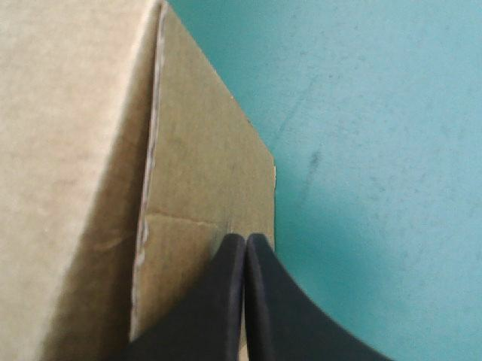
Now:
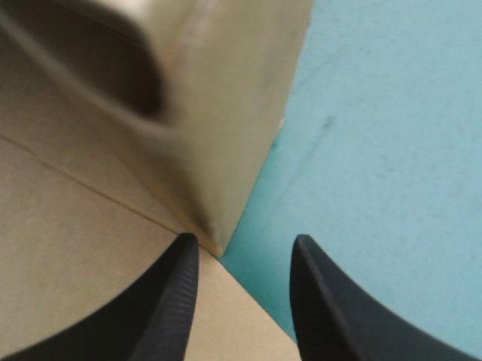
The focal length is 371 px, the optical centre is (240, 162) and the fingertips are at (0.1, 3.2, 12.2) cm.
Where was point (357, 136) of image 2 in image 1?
[344, 164]
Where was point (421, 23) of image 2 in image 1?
[386, 30]
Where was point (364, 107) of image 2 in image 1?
[345, 133]
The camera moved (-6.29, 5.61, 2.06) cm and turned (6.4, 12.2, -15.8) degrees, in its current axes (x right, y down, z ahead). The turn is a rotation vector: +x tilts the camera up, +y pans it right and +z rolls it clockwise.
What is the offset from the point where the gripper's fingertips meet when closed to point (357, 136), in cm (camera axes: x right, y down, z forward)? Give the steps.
In image 1: (344, 164)
Lens distortion: small
Corrected for the turn = (344, 164) rotated by (-6.4, -12.2, 15.8) degrees = (254, 221)
Shift in x = 254 - 357 = -103 px
Pixels from centre = 254 - 240 = 14 px
Depth = (focal length × move right - pixels from centre × move ahead) / shift = (371 × (-6.29) - 14 × 2.06) / (-103) = (-2333.59 - 28.84) / (-103) = -2362.43 / (-103) = 22.9 cm
Right of the camera = (x - centre x) × depth / focal length = (357 - 240) × 22.9 / 371 = 7.2 cm
Down from the camera = (y - centre y) × depth / focal length = (136 - 162) × 22.9 / 371 = -1.6 cm
Offset = (right, down, depth) - fingertips = (7.2, -1.6, 22.9) - (0.1, 3.2, 12.2) = (7.1, -4.8, 10.7) cm
Between the fingers? no
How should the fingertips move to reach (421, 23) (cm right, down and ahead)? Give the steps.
In image 1: (386, 30)
Lens distortion: small
Corrected for the turn = (386, 30) rotated by (-6.4, -12.2, 15.8) degrees = (321, 111)
Shift in x = 321 - 421 = -100 px
Pixels from centre = 321 - 240 = 81 px
Depth = (focal length × move right - pixels from centre × move ahead) / shift = (371 × (-6.29) - 81 × 2.06) / (-100) = (-2333.59 - 166.86) / (-100) = -2500.45 / (-100) = 25.0 cm
Right of the camera ≈ 12.0 cm
Down from the camera ≈ -9.3 cm
Offset = (right, down, depth) - fingertips = (12.0, -9.3, 25.0) - (0.1, 3.2, 12.2) = (11.9, -12.5, 12.8) cm
Between the fingers? no
